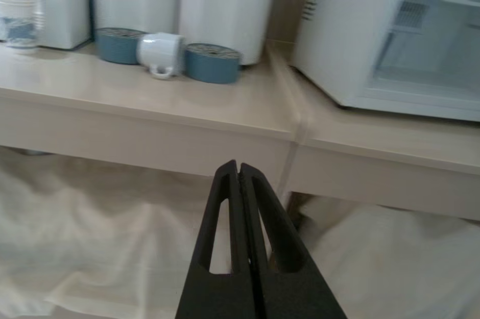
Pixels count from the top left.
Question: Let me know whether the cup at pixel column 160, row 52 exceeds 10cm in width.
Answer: no

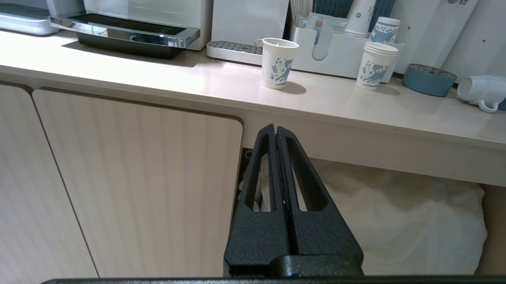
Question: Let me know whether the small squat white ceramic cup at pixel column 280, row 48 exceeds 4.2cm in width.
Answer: yes

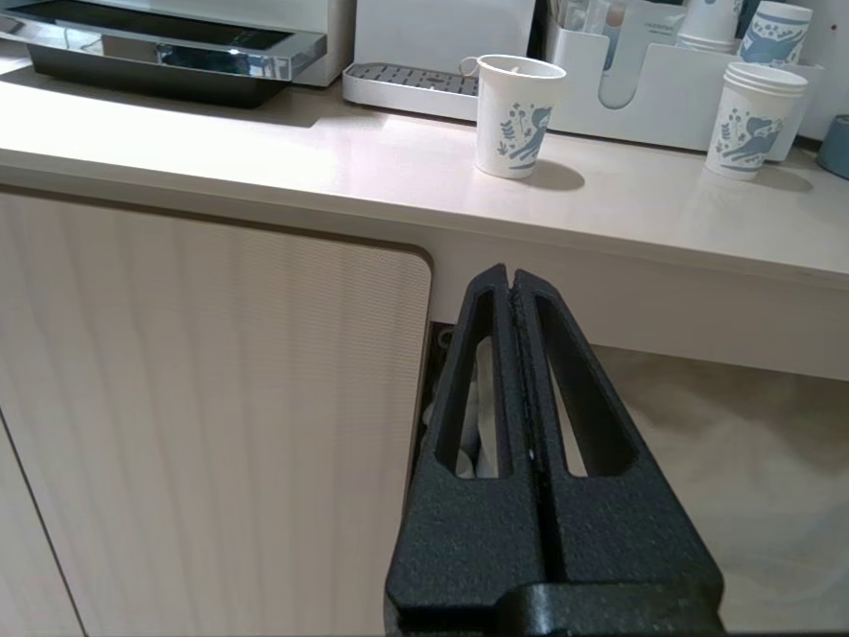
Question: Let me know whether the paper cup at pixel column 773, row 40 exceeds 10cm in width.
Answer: no

